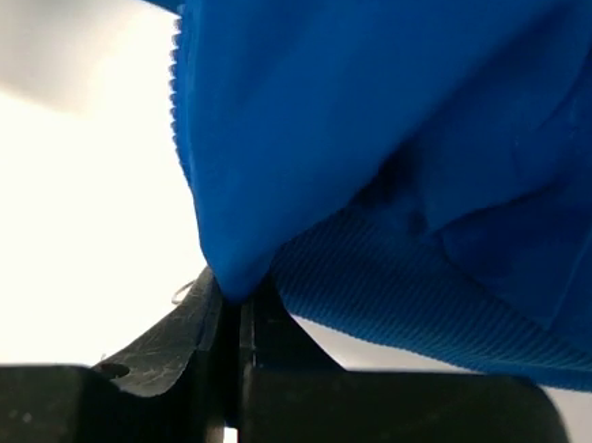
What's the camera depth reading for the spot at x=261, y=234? 4.3 inches
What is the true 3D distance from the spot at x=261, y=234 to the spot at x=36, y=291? 6.3 inches
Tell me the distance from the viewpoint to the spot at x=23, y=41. 7.0 inches
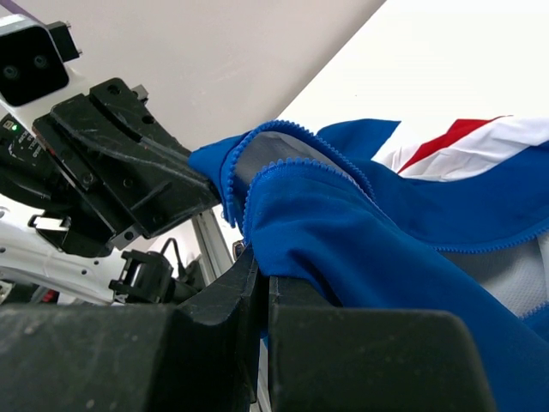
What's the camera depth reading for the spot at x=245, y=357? 2.4 inches
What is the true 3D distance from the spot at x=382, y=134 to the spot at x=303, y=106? 10.7 inches
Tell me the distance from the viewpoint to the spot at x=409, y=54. 22.5 inches
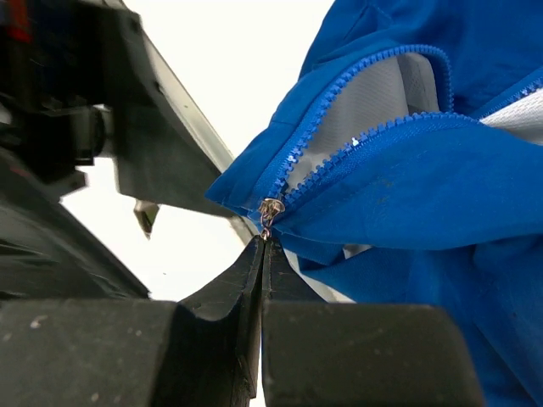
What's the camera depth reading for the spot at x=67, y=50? 6.0 inches
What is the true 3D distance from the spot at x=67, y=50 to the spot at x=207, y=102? 9.1 inches
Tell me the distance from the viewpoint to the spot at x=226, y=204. 6.0 inches
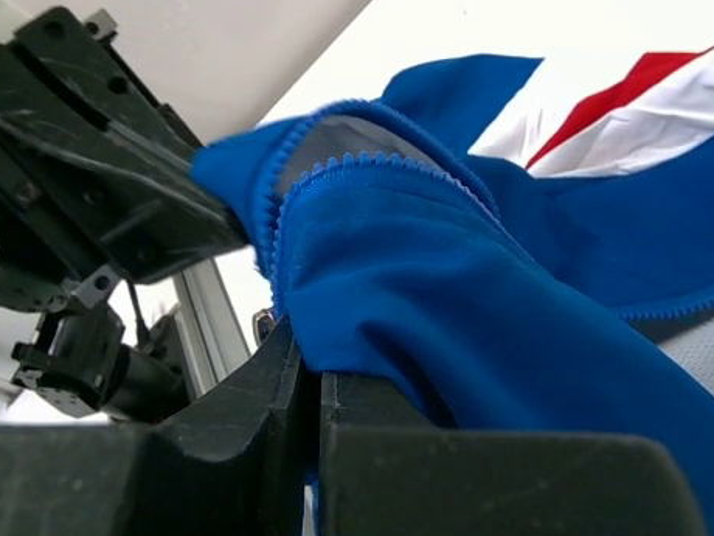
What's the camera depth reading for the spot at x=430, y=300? 4.5 inches
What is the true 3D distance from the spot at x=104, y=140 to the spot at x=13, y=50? 2.2 inches
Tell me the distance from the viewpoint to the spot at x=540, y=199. 13.7 inches
